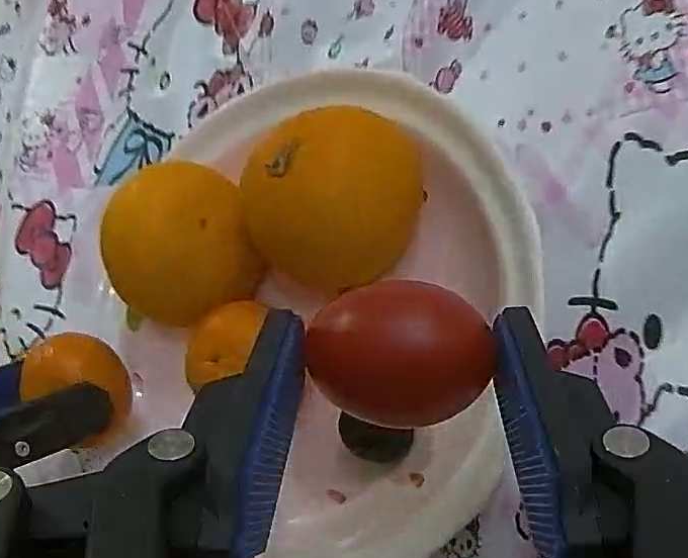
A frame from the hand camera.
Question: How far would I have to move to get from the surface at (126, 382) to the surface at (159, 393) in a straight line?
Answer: Roughly 4.4 cm.

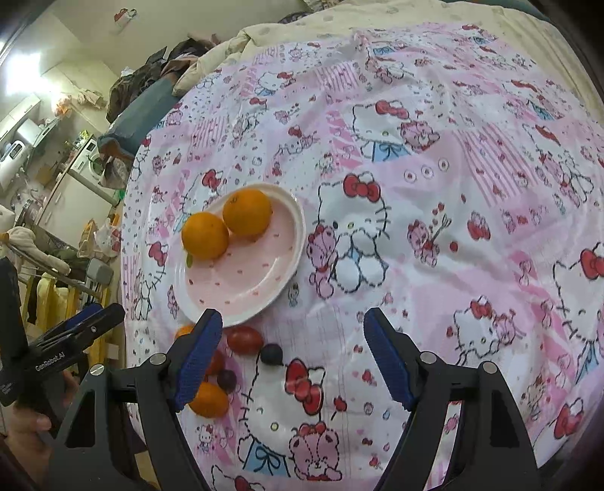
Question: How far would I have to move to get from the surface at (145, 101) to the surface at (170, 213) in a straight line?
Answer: Roughly 45.5 cm.

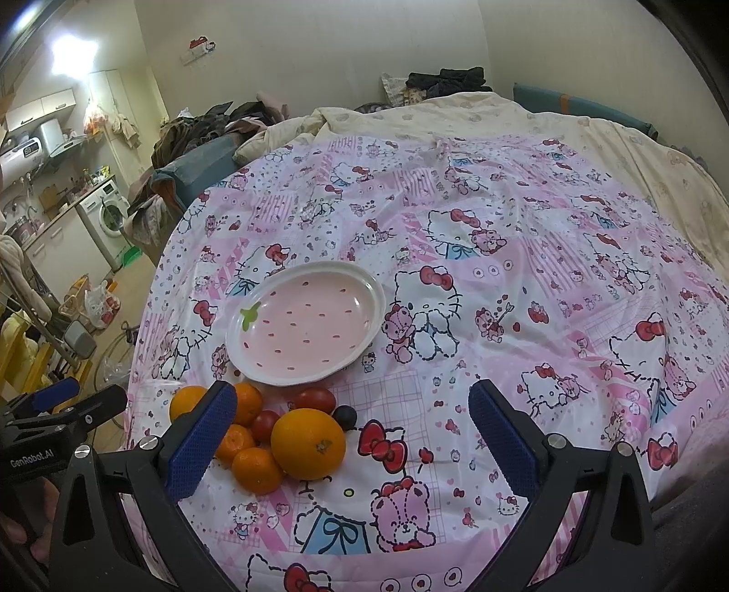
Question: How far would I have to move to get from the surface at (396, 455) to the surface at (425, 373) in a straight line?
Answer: Roughly 8.6 cm.

